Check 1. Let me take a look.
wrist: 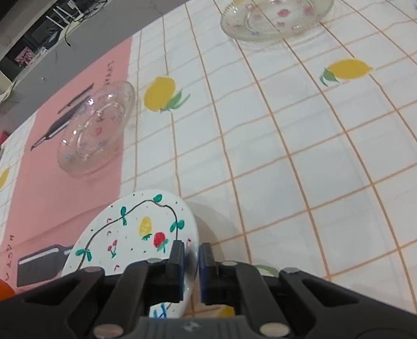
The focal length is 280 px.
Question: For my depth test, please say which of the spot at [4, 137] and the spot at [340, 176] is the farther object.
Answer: The spot at [4, 137], I'd say.

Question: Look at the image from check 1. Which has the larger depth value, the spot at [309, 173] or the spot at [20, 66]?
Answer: The spot at [20, 66].

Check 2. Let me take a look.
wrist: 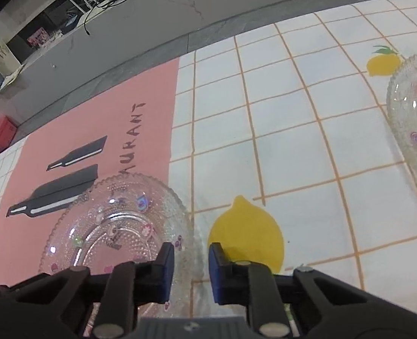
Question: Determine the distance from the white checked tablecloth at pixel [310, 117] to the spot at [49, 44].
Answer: Around 1666 mm, point to point.

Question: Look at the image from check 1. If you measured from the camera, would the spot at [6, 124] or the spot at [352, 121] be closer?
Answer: That's the spot at [352, 121].

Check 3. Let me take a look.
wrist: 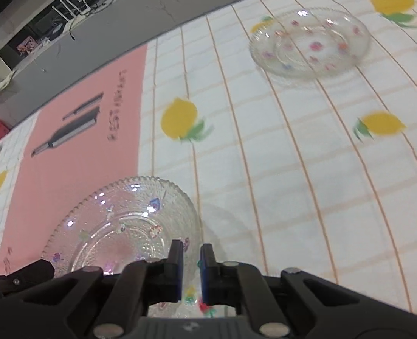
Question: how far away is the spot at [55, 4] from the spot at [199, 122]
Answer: About 1698 mm.

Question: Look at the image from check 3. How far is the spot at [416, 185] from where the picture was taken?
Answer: Somewhere near 186 mm.

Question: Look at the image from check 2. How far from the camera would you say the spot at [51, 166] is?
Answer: I'd say 322 mm.

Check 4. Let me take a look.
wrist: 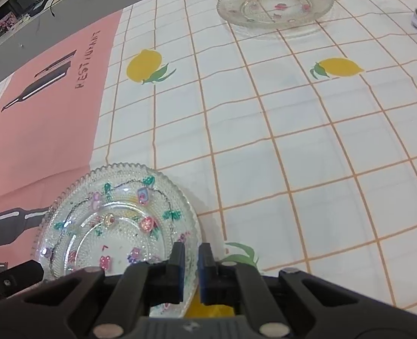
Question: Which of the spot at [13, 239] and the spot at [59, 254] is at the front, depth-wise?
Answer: Should be the spot at [59, 254].

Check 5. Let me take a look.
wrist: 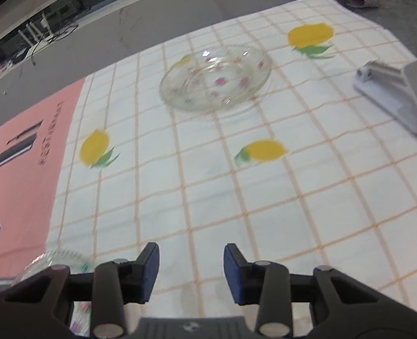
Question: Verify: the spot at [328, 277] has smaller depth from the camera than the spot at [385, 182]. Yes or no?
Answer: Yes.

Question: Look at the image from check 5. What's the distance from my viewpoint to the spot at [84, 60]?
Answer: I'd say 1438 mm.

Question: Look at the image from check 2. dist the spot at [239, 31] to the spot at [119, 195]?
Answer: They're about 1091 mm apart.

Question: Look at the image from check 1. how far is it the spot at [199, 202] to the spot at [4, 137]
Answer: I'd say 2202 mm.

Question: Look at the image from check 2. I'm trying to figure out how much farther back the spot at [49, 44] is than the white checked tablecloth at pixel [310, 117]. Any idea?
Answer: Roughly 1144 mm farther from the camera.

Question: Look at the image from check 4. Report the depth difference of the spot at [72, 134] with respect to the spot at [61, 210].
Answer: Looks like 101 mm.

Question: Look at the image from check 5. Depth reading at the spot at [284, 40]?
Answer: 405 mm, roughly.

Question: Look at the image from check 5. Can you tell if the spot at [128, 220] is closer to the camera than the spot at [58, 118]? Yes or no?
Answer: Yes.

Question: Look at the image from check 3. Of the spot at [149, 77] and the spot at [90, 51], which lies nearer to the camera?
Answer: The spot at [149, 77] is the nearer one.

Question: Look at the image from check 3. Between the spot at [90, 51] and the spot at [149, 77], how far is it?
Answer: approx 1316 mm

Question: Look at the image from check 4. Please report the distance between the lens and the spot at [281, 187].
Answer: I'd say 198 mm.

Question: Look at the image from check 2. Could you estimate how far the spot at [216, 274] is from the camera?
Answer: It's roughly 99 mm from the lens.

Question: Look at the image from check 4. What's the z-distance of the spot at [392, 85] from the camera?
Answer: Maybe 213 mm.

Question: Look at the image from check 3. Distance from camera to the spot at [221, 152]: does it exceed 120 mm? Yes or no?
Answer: Yes.

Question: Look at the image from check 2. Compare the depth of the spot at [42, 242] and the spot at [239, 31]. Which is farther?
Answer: It's the spot at [239, 31].

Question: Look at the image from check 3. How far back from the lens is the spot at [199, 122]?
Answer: Depth: 320 mm.

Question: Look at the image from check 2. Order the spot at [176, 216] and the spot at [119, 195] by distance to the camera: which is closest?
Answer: The spot at [176, 216] is closer to the camera.

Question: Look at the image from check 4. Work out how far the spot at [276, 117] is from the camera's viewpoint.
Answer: I'd estimate 232 mm.

